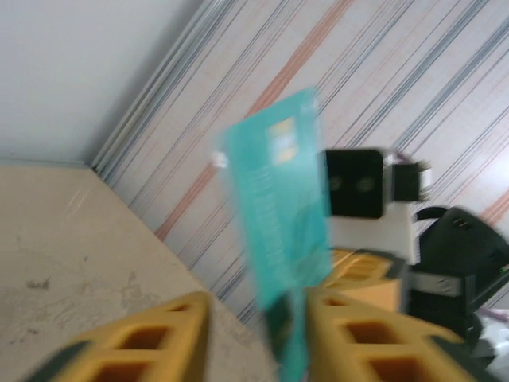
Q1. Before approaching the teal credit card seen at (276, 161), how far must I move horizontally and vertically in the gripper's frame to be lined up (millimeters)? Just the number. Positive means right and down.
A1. 6, -43

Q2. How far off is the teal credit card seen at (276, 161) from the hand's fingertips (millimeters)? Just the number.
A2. 44

